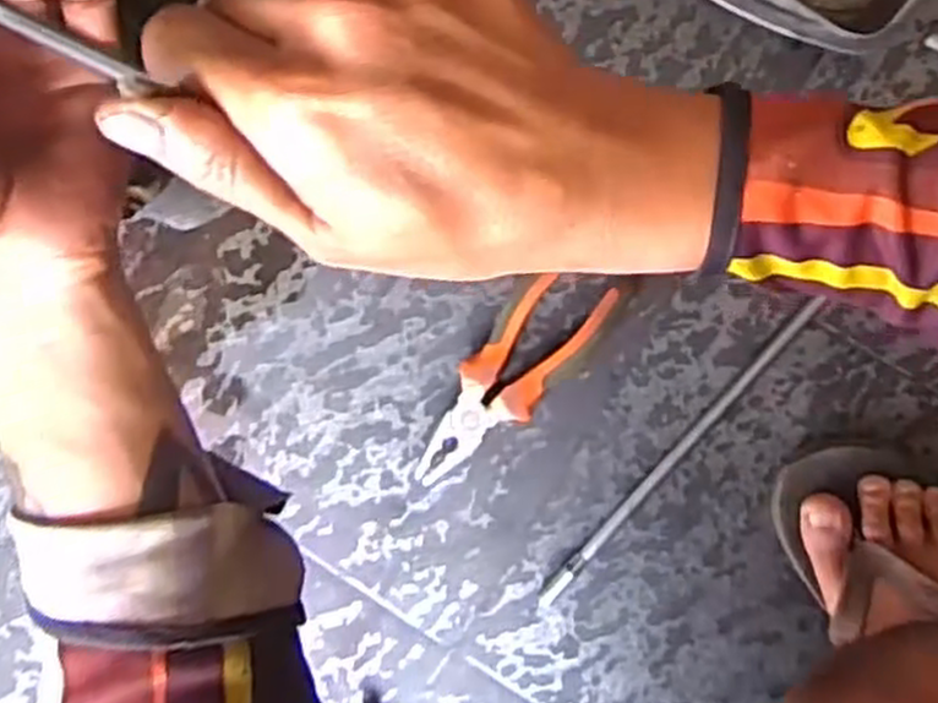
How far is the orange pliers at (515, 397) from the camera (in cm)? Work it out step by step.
Opposite edges: (417, 478), (626, 287)
Real size across the line of sight ~ 17.4 cm
Size in pixels = sqrt((626 - 417)**2 + (478 - 287)**2) = 283 px
Focal length ~ 940 px
Depth = focal length * real size / size in pixels = 940 * 17.4 / 283 = 57.8 cm
